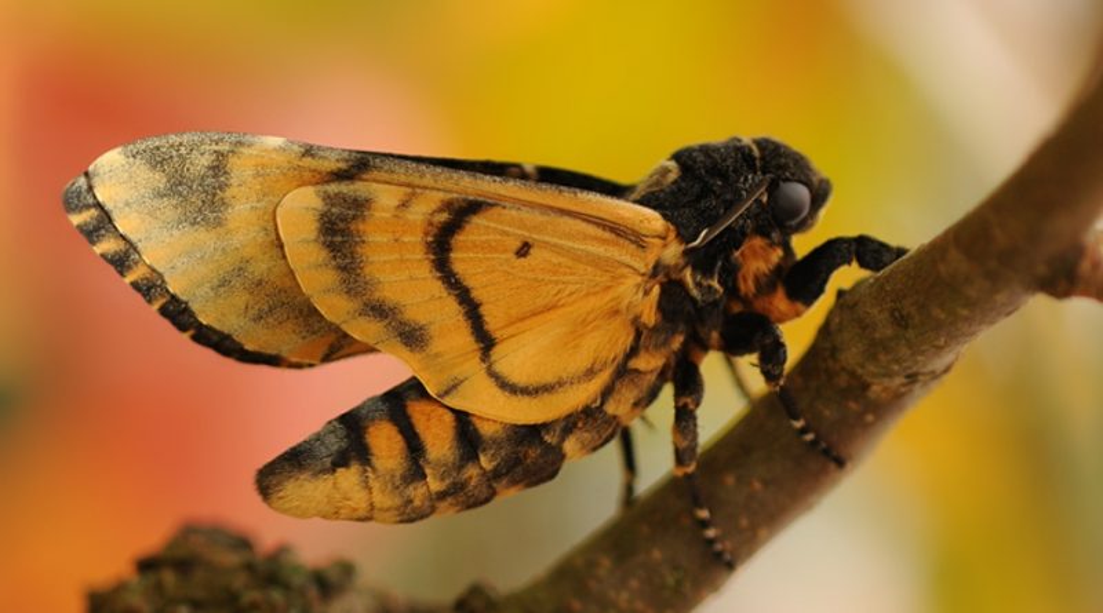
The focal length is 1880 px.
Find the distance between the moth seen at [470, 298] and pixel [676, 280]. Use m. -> ~0.015 meters
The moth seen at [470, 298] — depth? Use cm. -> 12.7 centimeters from the camera.
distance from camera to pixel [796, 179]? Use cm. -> About 13.7 centimeters from the camera.
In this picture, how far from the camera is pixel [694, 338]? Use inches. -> I'd say 5.4 inches.
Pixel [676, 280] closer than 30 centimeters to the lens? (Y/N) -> Y
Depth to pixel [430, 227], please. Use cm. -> Close to 12.6 centimeters.
